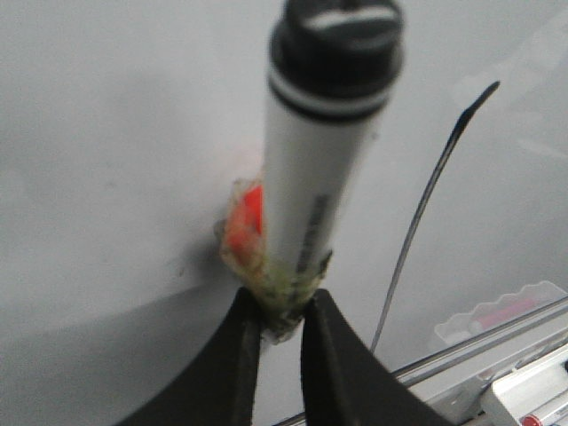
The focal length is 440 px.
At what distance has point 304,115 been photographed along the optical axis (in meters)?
0.087

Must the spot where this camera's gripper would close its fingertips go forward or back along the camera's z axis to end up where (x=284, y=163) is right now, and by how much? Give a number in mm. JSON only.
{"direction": "back", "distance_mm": 21}

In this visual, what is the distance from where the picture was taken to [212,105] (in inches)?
3.85

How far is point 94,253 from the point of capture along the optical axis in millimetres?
106

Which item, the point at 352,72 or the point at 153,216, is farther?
the point at 153,216

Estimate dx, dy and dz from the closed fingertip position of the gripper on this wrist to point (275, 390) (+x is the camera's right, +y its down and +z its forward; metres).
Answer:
(-0.004, 0.053, 0.078)

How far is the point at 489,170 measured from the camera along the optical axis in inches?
6.69

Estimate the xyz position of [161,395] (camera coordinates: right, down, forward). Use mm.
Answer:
(-19, 30, 67)

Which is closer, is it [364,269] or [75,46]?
[75,46]

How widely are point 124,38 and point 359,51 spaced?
44 mm

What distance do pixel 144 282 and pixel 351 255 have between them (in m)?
0.074

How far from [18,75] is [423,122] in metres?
0.106

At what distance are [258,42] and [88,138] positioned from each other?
4.1 centimetres

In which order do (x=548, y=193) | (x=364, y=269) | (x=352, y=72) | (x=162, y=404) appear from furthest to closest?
(x=548, y=193) > (x=364, y=269) > (x=352, y=72) > (x=162, y=404)

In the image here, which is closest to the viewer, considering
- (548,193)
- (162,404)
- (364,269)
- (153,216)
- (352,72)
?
(162,404)

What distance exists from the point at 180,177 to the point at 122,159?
0.048 feet

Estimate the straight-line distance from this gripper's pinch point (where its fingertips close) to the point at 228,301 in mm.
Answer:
31

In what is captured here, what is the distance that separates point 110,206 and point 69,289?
1.03 inches

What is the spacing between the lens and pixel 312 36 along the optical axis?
0.263ft

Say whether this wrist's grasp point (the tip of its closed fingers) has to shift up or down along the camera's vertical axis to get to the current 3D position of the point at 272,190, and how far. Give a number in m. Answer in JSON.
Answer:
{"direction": "up", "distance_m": 0.034}

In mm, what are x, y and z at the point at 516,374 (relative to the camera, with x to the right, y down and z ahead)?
(222, 172, 424)

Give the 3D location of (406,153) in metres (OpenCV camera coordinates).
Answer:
(0.039, -0.013, 0.140)

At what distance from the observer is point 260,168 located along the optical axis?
116 mm

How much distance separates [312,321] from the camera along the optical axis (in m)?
0.096

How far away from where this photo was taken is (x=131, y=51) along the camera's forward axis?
0.274 ft

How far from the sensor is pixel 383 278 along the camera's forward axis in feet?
0.594
